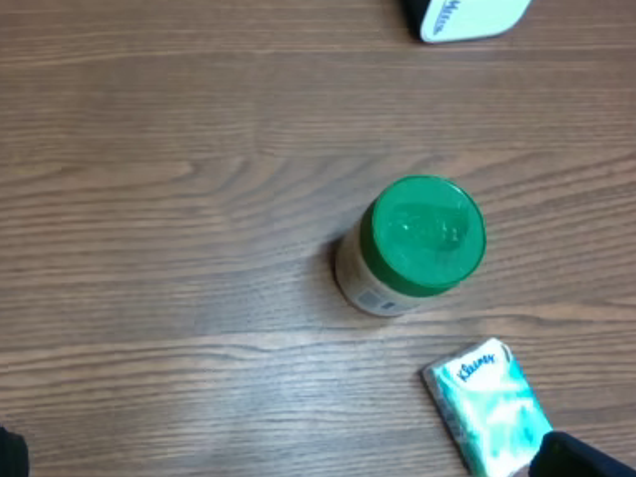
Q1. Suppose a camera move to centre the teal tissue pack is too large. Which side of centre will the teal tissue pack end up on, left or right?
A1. left

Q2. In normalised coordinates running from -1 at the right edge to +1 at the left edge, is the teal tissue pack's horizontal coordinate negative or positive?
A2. negative

